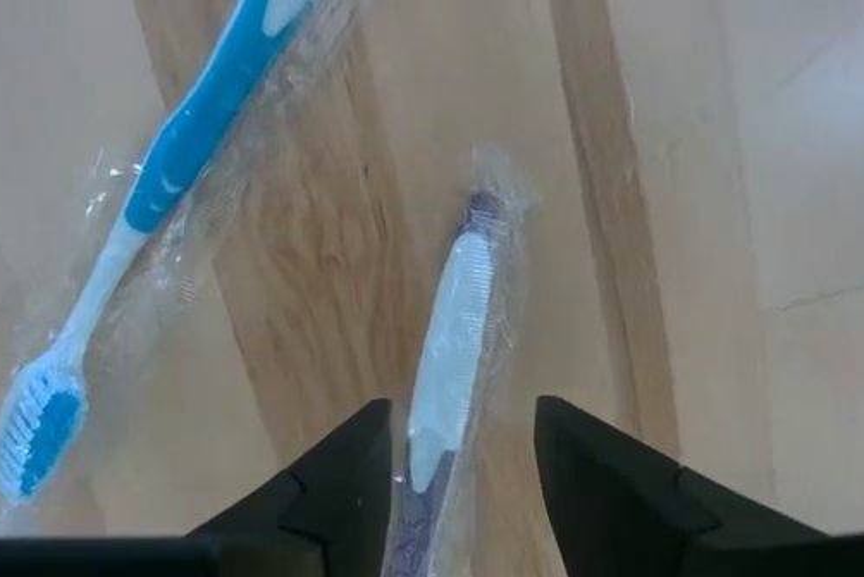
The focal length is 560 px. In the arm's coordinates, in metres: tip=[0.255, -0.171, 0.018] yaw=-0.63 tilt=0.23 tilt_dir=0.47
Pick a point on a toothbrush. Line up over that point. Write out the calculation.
Toothbrush: at (446, 379)
Spot straight below the gripper: (451, 384)
Offset right in the picture: about -0.001 m
Offset up in the picture: about 0.001 m
Picture right, in the arm's axes = (cos(yaw), sin(yaw)) = (cos(-0.63), sin(-0.63)) = (0.808, -0.589)
Picture up, in the arm's axes = (-sin(yaw), cos(yaw)) = (0.589, 0.808)
Move = offset right * picture right + offset up * picture up = -0.001 * (0.808, -0.589) + 0.001 * (0.589, 0.808) = (0.000, 0.001) m
Target = tip + move = (0.255, -0.171) + (0.000, 0.001) = (0.255, -0.170) m
Length of the move = sqrt(0.000^2 + 0.001^2) = 0.001 m
Lined up before moving (within 0.02 m)? 0.001 < 0.02, so yes
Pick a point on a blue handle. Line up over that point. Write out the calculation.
Blue handle: at (191, 135)
Spot straight below the gripper: (451, 384)
Offset right in the picture: about -0.056 m
Offset up in the picture: about 0.056 m
Picture right, in the arm's axes = (cos(yaw), sin(yaw)) = (cos(-0.63), sin(-0.63)) = (0.808, -0.589)
Picture up, in the arm's axes = (-sin(yaw), cos(yaw)) = (0.589, 0.808)
Move = offset right * picture right + offset up * picture up = -0.056 * (0.808, -0.589) + 0.056 * (0.589, 0.808) = (-0.012, 0.078) m
Target = tip + move = (0.255, -0.171) + (-0.012, 0.078) = (0.243, -0.093) m
Length of the move = sqrt((-0.012)^2 + 0.078^2) = 0.079 m
Lined up before moving (within 0.02 m)? 0.079 >= 0.02, so no
